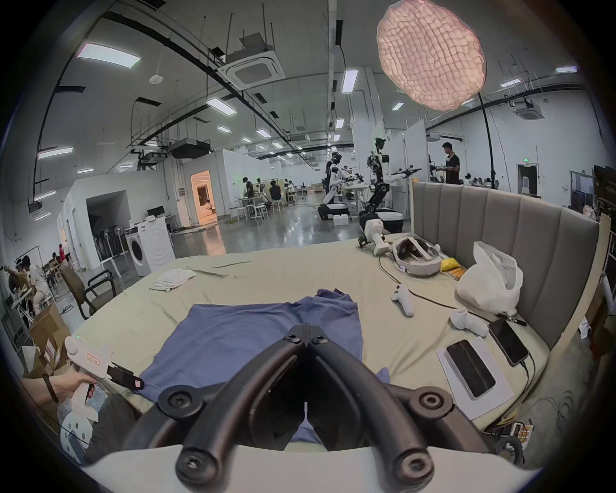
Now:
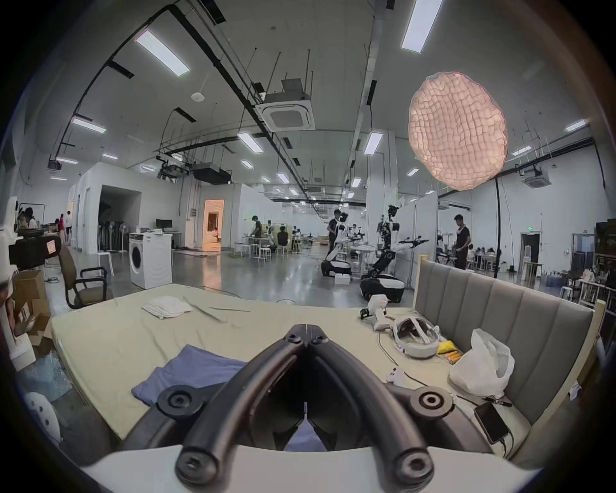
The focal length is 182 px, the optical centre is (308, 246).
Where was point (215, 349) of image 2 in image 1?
[220, 301]
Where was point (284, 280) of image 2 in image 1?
[286, 232]
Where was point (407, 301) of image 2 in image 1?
[407, 230]
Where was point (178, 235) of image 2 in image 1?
[173, 218]
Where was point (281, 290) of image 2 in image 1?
[285, 243]
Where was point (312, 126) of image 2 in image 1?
[281, 75]
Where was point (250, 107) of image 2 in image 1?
[212, 72]
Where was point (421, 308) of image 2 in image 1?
[420, 232]
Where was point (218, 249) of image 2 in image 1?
[214, 220]
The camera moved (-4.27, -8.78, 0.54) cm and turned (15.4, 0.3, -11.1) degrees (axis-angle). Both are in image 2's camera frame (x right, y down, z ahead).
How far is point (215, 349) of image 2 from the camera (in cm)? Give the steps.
In image 1: (220, 301)
Lens distortion: too large to triangulate
Depth by eye ~ 58.1 cm
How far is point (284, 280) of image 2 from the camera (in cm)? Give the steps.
In image 1: (286, 232)
Lens distortion: small
Corrected for the turn = (286, 232) rotated by (-15.4, -0.3, 11.1) degrees = (283, 277)
Parallax in y = 277 - 280 = -3 px, too small to triangulate
Depth by eye ~ 376.6 cm
